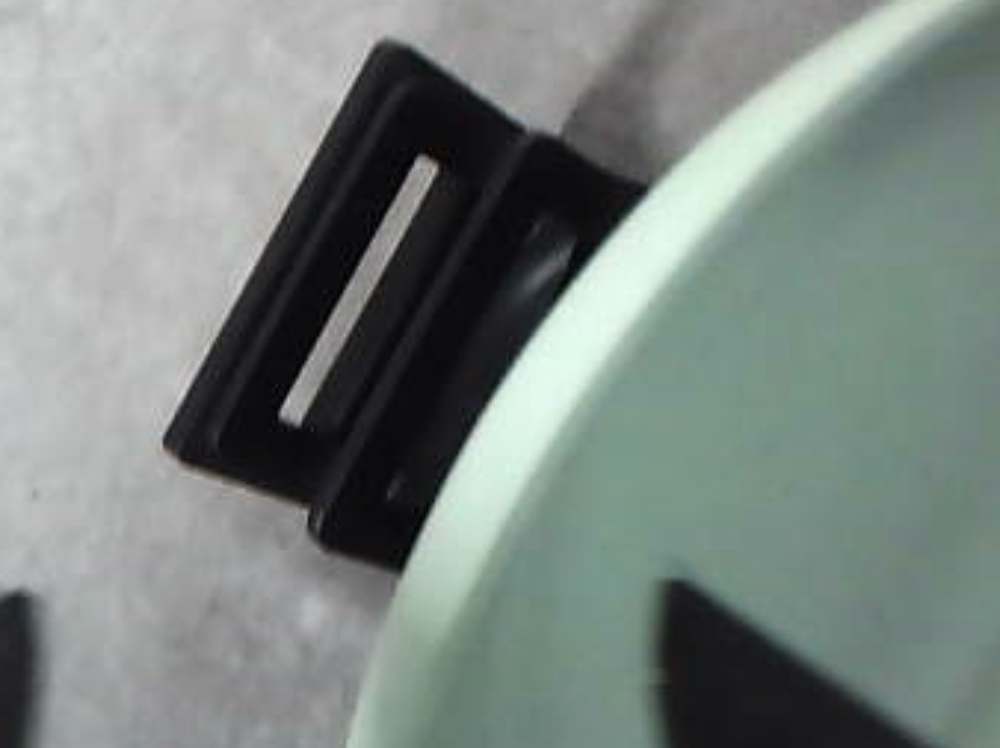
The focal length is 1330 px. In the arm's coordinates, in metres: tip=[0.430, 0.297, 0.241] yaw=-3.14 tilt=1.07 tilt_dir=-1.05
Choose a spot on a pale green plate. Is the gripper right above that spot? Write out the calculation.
Pale green plate: pixel (850, 495)
Where the gripper would land: (471, 666)
Gap right in the image ≈ 0.021 m
Gap up in the image ≈ 0.029 m
Image right, in the arm's axes = (cos(yaw), sin(yaw)) = (cos(-3.14), sin(-3.14)) = (-1.000, -0.002)
Image up, in the arm's axes = (-sin(yaw), cos(yaw)) = (0.002, -1.000)
Move = gap right * image right + gap up * image up = 0.021 * (-1.000, -0.002) + 0.029 * (0.002, -1.000) = (-0.021, -0.029) m
Target = tip + move = (0.430, 0.297) + (-0.021, -0.029) = (0.409, 0.268) m
Length of the move = sqrt((-0.021)^2 + (-0.029)^2) = 0.036 m
Lined up (within 0.02 m)? 0.036 >= 0.02, so no
